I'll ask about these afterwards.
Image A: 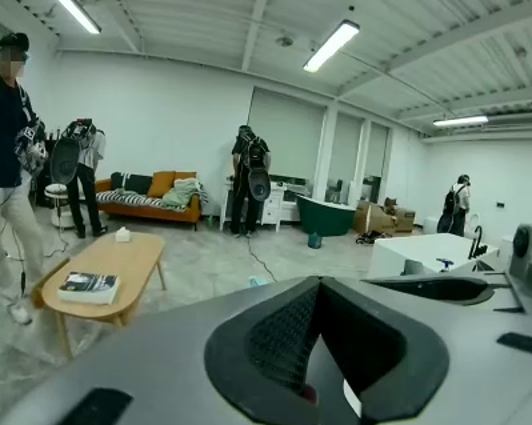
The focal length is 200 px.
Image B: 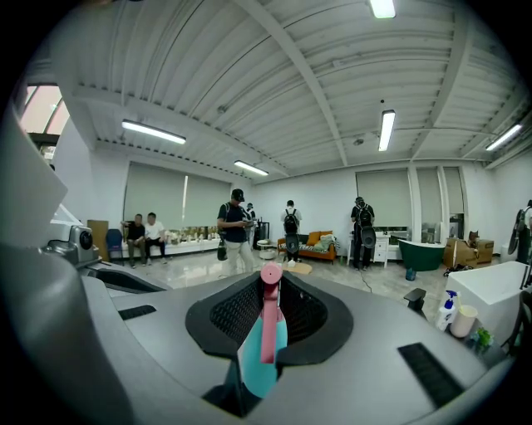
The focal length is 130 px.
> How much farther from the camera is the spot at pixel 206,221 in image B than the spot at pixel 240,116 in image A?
64 cm
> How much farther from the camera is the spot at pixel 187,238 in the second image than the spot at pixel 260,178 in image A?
66 cm
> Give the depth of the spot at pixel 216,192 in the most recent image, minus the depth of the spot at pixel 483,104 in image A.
254 cm
